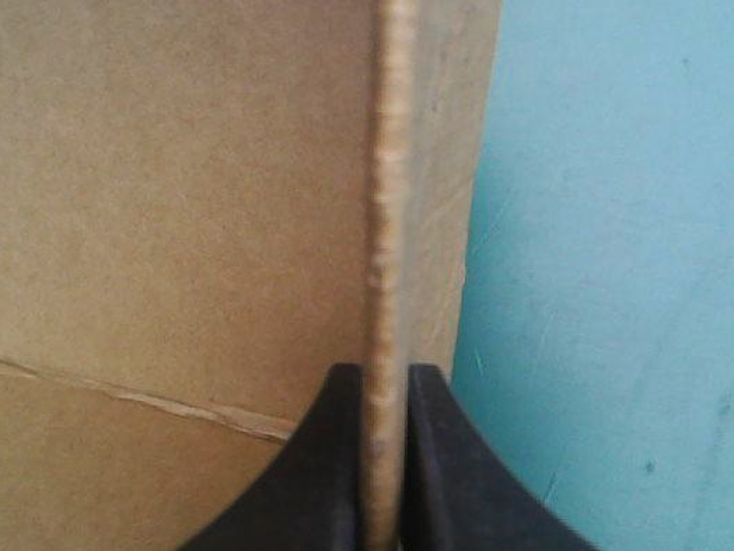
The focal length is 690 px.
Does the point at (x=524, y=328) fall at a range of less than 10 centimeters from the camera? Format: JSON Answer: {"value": false}
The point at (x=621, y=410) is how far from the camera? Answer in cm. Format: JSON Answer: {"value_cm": 28}
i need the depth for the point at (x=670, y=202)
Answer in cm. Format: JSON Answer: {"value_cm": 29}
